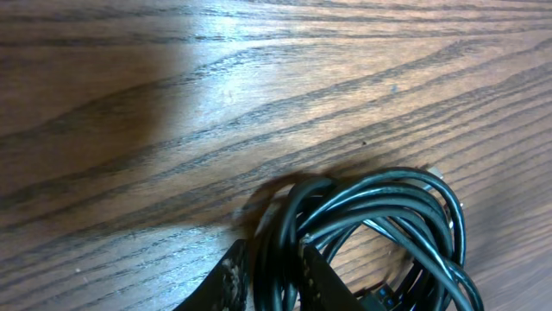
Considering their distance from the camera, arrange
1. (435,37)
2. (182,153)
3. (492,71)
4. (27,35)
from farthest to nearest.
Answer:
(492,71) > (435,37) > (182,153) > (27,35)

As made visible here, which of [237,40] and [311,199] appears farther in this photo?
[311,199]

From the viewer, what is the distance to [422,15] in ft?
0.373

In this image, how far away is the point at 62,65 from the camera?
0.240 ft

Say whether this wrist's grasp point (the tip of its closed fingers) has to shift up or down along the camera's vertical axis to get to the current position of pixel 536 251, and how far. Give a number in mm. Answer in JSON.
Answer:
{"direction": "down", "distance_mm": 46}

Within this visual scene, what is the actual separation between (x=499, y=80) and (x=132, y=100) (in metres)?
0.174

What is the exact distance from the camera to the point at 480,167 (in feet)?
0.533

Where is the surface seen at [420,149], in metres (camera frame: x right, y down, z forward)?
(0.071, -0.003, 0.137)

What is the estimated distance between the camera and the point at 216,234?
106 millimetres

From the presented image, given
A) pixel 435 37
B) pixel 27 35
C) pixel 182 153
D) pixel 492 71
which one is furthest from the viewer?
pixel 492 71

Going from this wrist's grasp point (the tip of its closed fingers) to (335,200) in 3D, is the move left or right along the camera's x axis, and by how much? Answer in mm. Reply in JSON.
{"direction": "right", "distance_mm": 24}

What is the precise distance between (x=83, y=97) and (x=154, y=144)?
0.023 meters

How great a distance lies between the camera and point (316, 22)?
97 millimetres

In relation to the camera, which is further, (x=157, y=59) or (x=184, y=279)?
(x=184, y=279)

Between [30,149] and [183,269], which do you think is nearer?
[30,149]

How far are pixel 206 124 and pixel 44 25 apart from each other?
0.047m

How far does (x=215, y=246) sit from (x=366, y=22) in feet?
0.337

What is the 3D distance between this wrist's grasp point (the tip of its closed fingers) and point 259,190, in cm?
2.5

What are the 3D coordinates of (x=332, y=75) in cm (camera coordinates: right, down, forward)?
(2.1, -3.0, 10.6)

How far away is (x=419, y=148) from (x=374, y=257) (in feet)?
0.203

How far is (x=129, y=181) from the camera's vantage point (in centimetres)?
8.8

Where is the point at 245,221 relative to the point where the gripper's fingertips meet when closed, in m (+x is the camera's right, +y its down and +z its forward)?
(-0.011, -0.008, 0.014)

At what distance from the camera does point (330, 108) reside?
110 millimetres

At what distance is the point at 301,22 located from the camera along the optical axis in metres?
0.095

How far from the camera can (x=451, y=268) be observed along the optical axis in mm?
141

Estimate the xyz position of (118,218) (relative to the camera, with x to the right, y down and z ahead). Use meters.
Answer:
(-0.051, 0.020, 0.090)

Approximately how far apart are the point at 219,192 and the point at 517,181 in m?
0.198
